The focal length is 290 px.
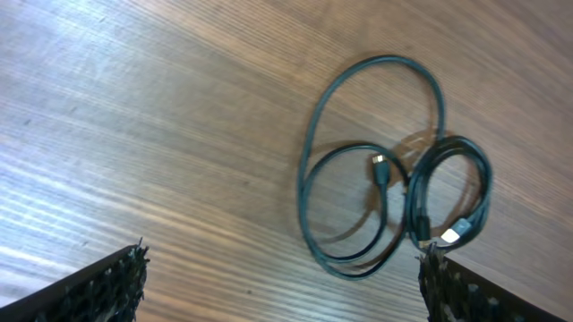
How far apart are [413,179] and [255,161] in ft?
0.493

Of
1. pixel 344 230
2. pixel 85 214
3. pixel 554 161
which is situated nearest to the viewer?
pixel 85 214

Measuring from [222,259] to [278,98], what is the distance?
0.499 feet

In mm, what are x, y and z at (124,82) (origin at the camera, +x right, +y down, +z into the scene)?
(-121, -59, 214)

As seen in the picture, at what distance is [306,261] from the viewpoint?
0.283 meters

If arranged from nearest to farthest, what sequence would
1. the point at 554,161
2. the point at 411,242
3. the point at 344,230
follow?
the point at 344,230, the point at 411,242, the point at 554,161

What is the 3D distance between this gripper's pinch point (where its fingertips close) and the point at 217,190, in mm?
163

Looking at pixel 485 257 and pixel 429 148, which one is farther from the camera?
pixel 485 257

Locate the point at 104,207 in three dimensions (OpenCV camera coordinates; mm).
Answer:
(-146, 36, 230)

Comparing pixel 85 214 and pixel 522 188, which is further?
pixel 522 188

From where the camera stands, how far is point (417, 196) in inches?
11.03

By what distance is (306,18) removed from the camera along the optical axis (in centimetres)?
23.3

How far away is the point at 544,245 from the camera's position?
1.165 feet

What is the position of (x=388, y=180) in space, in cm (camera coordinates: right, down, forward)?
(9.6, 1.7, 27.7)

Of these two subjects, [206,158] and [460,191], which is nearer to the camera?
[206,158]

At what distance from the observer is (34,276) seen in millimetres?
230

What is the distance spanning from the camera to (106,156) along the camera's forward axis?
222 mm

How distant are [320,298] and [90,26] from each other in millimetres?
306

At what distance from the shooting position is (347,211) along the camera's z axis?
0.281 m

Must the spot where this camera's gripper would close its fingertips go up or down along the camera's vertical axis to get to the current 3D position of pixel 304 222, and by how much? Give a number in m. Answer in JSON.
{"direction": "down", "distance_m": 0.021}

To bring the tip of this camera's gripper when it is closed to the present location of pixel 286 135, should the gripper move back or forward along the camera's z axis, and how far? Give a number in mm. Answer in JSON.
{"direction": "forward", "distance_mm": 155}

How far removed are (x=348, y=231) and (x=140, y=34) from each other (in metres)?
0.245

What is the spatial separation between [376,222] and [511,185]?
167 mm

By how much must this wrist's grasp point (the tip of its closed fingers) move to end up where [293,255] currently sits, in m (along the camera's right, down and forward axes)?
(0.007, 0.056, 0.183)

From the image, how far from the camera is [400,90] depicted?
0.266 meters

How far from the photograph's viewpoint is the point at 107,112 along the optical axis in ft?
0.707

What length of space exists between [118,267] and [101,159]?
17.3 cm
